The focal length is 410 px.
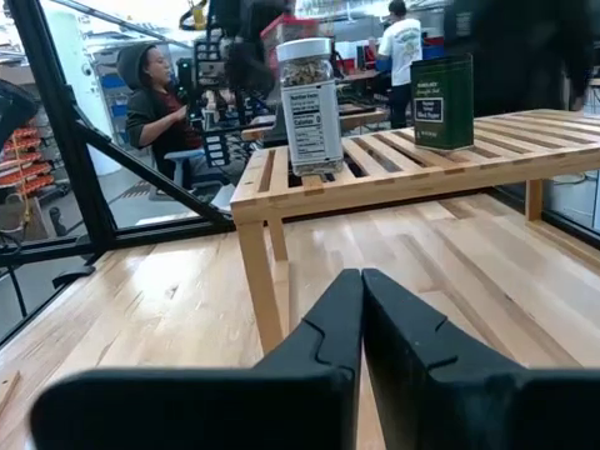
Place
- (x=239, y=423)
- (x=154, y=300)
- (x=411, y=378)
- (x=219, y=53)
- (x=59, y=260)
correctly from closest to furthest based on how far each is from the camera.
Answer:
(x=239, y=423) → (x=411, y=378) → (x=219, y=53) → (x=154, y=300) → (x=59, y=260)

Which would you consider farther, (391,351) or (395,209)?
(395,209)

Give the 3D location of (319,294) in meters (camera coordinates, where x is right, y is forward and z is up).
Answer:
(0.024, 0.494, -0.084)

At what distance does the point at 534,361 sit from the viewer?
1.064 ft

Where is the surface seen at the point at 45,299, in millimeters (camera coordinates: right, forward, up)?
(-389, 643, -114)

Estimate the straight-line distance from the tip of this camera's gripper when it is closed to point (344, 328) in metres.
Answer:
0.037

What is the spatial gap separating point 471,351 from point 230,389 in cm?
4.3

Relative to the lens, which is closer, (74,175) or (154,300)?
(154,300)

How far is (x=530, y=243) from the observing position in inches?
20.77

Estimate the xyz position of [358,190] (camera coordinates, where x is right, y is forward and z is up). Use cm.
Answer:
(4.7, 32.7, 2.8)

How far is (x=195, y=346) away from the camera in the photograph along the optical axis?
43.1 centimetres

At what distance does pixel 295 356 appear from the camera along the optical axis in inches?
2.45

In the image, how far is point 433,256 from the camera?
535mm

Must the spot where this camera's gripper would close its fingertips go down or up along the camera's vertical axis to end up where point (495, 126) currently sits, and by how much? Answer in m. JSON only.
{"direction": "up", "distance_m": 0.135}

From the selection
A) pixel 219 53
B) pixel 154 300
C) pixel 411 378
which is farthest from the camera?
pixel 154 300

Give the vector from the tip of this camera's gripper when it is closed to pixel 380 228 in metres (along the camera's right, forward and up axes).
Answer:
(0.116, 0.555, 0.014)

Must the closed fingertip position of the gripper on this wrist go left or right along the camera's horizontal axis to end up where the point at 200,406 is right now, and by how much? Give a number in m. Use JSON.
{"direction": "left", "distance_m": 0.026}

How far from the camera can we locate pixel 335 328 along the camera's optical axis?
0.072 metres

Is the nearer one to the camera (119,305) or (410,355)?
(410,355)

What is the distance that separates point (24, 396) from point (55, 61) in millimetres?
524

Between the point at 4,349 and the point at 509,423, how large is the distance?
599 mm

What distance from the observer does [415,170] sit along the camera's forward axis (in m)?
0.331

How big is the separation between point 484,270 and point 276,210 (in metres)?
0.292

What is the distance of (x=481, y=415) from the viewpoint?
41mm

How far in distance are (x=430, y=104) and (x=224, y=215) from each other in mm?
490

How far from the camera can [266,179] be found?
388mm

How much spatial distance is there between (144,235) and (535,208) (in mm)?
676
